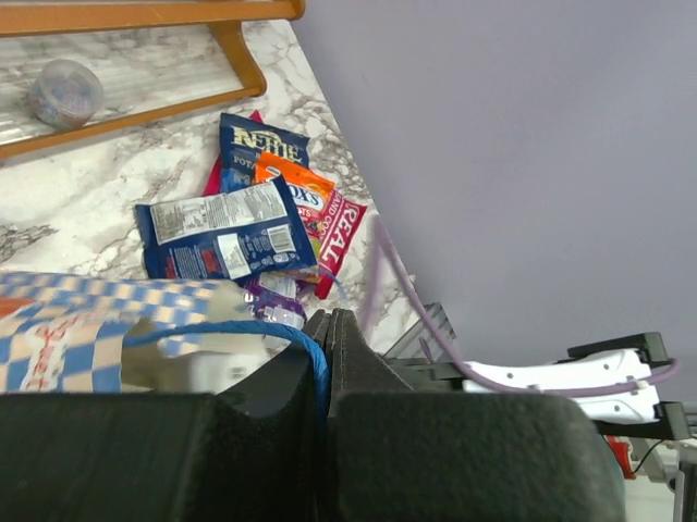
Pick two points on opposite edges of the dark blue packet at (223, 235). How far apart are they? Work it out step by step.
True size ≈ 19.5 cm
Edges: (144, 252), (301, 220)
Size in pixels = √((301 - 144)² + (252 - 220)²) = 160 px
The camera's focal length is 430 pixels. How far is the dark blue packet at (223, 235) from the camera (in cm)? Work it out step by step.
Distance from the camera = focal length × true size / size in pixels = 430 × 19.5 / 160 = 52.4 cm
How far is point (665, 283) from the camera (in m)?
0.668
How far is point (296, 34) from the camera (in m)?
0.873
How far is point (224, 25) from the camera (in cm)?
66.4
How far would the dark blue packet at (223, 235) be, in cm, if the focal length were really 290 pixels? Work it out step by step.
Distance from the camera = focal length × true size / size in pixels = 290 × 19.5 / 160 = 35.3 cm
